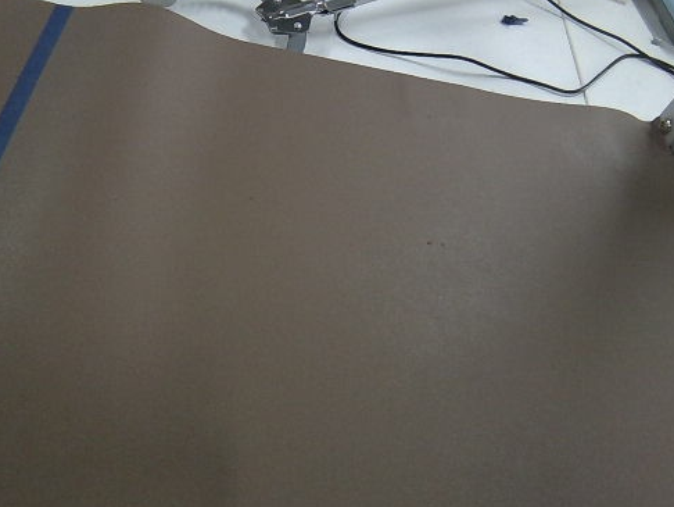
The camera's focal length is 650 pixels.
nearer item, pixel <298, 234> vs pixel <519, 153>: Pixel <298, 234>.
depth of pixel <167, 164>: 31.4 centimetres.
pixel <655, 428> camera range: 28.7 centimetres.
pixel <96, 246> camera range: 28.1 centimetres.
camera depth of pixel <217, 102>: 34.6 centimetres.
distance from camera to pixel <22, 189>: 28.9 centimetres.
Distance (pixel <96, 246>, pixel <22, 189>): 4.5 centimetres.
